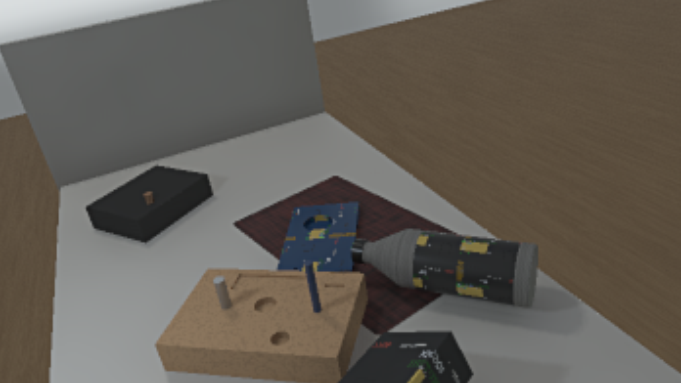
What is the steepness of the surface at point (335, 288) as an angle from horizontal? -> 1 degree
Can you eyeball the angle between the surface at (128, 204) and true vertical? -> 90 degrees
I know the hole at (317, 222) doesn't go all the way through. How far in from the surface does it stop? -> 10 mm
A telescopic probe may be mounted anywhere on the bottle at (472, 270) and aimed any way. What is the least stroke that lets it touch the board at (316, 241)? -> 11 mm
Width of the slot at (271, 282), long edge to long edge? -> 28 mm
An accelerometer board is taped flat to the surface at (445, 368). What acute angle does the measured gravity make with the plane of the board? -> 25 degrees
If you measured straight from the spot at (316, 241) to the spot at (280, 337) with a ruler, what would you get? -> 204 mm
